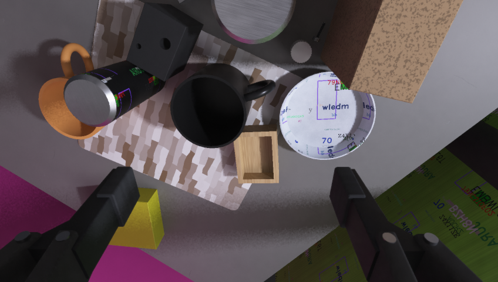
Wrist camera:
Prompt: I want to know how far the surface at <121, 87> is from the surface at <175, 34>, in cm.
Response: ~7.8 cm

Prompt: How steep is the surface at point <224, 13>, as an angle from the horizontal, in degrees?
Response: ~0°

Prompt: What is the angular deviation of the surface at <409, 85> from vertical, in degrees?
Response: ~90°

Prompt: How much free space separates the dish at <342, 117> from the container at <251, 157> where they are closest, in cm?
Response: ~0.6 cm

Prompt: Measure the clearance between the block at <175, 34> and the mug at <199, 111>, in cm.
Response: ~1.6 cm

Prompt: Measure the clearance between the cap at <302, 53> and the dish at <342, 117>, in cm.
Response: ~1.8 cm

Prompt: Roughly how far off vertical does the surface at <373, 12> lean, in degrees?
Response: ~1°

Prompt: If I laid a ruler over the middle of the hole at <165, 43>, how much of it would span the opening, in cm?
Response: ~1.2 cm

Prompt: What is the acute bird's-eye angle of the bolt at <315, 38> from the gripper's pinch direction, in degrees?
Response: ~67°

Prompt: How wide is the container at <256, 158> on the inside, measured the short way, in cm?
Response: ~4.7 cm

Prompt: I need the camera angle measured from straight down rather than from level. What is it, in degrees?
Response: ~26°

